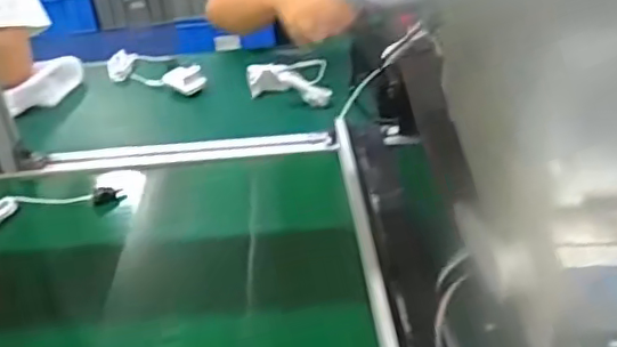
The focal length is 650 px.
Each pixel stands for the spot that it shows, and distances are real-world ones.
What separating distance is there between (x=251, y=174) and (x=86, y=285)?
0.308 meters

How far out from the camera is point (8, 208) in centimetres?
75.6

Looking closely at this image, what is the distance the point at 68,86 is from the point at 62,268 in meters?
0.296

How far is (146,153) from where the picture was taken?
836mm

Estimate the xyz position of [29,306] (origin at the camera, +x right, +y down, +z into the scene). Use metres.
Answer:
(-0.353, 0.167, 0.828)

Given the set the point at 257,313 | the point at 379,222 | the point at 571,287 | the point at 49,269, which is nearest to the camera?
the point at 571,287

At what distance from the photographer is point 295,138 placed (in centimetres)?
83.2

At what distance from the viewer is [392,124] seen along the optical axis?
839mm

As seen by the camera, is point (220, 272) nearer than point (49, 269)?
Yes

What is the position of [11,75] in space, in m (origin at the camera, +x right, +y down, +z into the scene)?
(-0.476, -0.156, 1.031)

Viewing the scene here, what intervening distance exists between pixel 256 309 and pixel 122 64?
0.616m

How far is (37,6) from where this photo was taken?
104.2cm

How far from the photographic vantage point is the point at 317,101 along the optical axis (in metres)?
0.895

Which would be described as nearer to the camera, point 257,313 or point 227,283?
point 257,313

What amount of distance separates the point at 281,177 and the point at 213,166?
9.9 cm

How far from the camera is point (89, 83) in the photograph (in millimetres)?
1039

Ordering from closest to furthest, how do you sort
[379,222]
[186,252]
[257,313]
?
[257,313], [379,222], [186,252]

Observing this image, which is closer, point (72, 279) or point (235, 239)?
point (235, 239)

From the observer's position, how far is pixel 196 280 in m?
0.726

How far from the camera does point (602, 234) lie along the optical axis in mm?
357

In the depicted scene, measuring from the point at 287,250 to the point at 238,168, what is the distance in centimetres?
22.7

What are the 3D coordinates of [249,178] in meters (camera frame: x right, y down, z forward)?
(-0.074, 0.006, 0.811)

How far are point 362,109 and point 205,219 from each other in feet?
0.874
